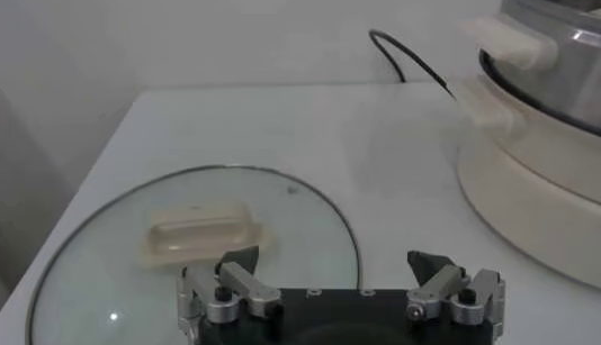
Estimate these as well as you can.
1. Please tell me the depth of the lid located at (195, 254) as seen from the camera.
Options: 2.5 inches | 7.4 inches | 4.3 inches | 12.7 inches
12.7 inches
2. How far away does pixel (299, 154) sit from the point where this was shot?
Options: 19.4 inches | 9.9 inches | 5.1 inches
19.4 inches
3. How far would I have to move to get from pixel (520, 189) to the lid located at (195, 254) in a straight line?
Options: 24.6 inches | 11.7 inches | 51.8 inches
11.7 inches
